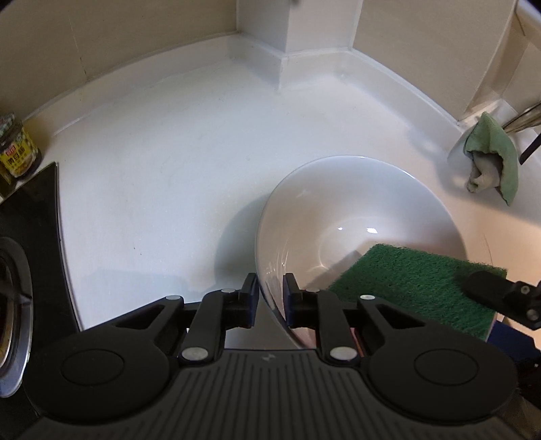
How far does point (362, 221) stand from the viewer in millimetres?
199

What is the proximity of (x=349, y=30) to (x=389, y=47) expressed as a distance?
0.254ft

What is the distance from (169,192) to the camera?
0.248 m

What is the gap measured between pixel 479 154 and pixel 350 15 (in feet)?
1.024

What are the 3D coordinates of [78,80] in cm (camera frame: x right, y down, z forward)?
(-31.1, -22.9, 26.9)

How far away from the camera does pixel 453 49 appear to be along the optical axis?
0.210 meters

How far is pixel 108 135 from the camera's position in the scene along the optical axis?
291 millimetres

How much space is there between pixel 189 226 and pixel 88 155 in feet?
0.662

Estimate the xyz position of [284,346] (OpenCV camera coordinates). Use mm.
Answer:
(10, 96, 180)

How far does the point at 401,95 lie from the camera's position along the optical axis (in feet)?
1.060

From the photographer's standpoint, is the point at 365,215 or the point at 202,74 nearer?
the point at 365,215

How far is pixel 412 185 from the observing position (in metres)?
0.174

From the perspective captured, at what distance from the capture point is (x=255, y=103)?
33.5 cm

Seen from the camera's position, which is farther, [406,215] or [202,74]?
[202,74]

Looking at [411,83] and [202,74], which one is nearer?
[411,83]

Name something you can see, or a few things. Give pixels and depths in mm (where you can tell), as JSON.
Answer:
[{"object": "white table", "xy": [162, 176], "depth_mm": 259}, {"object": "sponge", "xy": [413, 291]}, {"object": "green cloth", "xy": [494, 159]}, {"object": "small jar", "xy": [17, 152]}, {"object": "white bowl", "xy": [355, 217], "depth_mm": 198}]

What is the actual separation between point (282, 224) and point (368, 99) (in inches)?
12.72

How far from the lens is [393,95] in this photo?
33.6 cm
